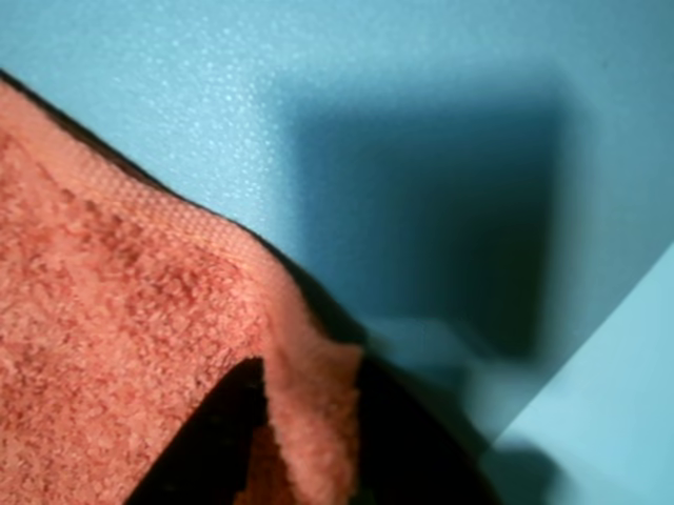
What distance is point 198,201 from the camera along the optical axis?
0.208 feet

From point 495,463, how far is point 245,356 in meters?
0.057

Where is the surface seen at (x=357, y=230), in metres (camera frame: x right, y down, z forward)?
(0.009, -0.008, 0.064)

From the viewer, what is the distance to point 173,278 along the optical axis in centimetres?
6.5

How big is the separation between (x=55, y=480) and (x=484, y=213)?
0.099 metres

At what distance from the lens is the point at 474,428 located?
75 millimetres

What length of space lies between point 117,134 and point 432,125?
0.169ft

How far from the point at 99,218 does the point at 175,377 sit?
3.2 cm

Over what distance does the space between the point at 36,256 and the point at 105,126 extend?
0.025 meters

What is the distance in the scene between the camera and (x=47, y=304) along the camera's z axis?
0.217 feet

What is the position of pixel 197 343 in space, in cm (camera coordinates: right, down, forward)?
(-2.1, 1.3, 6.8)

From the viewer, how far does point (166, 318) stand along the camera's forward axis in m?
0.067

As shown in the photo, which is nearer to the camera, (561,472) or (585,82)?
(585,82)

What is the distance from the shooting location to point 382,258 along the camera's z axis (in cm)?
6.5

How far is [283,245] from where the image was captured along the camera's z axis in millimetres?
65

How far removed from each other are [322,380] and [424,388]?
0.021m

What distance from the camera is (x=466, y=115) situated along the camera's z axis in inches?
2.27

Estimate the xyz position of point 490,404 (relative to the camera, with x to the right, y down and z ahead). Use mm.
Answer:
(36, 25, 73)

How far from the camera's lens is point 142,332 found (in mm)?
67
